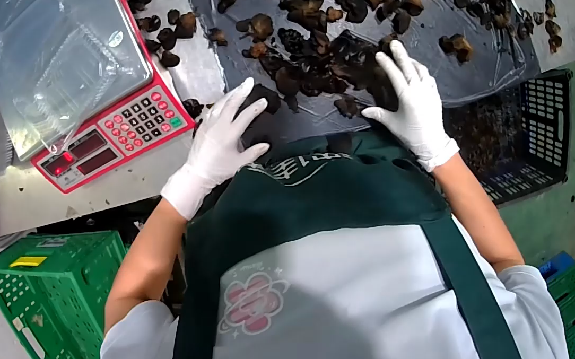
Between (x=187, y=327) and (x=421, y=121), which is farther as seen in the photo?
(x=421, y=121)

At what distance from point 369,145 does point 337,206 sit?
197mm

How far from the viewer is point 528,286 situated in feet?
0.763

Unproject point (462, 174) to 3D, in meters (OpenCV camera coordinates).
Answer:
(0.233, -0.001, 0.390)

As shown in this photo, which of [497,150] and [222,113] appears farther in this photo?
[497,150]

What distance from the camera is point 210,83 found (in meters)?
0.478

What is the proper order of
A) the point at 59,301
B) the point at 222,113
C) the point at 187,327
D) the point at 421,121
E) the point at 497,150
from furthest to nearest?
the point at 497,150 > the point at 59,301 > the point at 222,113 > the point at 421,121 > the point at 187,327

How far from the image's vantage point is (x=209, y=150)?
41.9cm

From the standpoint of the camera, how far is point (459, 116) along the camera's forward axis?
3.183 ft

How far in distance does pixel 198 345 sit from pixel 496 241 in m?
0.378

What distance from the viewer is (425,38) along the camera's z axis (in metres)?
0.460

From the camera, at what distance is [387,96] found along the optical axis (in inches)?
19.19

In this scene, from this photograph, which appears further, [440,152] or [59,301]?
[59,301]

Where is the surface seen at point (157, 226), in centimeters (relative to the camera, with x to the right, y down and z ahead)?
(-16.9, 6.5, 40.6)

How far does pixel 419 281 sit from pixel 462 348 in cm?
6.4

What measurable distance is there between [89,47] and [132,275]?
0.314 m

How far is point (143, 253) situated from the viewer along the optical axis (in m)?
0.392

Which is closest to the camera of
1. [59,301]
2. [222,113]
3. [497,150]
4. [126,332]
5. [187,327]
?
[187,327]

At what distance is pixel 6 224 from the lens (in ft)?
1.846

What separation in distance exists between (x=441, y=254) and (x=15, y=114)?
23.03 inches

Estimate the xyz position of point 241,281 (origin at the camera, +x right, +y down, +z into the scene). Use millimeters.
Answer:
(-33, 78, 236)

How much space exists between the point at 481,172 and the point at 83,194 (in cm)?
120.2

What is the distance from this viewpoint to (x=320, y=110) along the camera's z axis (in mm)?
496
